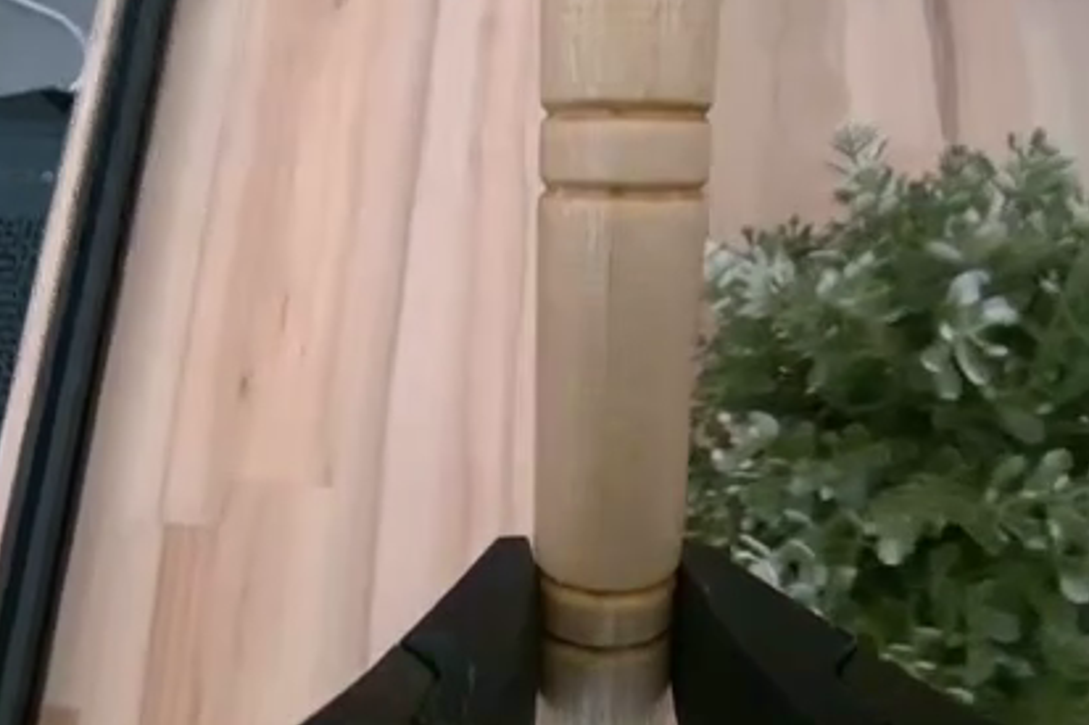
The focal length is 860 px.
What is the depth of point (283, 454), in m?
0.373
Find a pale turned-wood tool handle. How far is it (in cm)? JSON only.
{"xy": [628, 3], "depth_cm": 7.5}
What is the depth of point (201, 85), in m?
0.421
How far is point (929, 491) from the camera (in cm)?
16.9
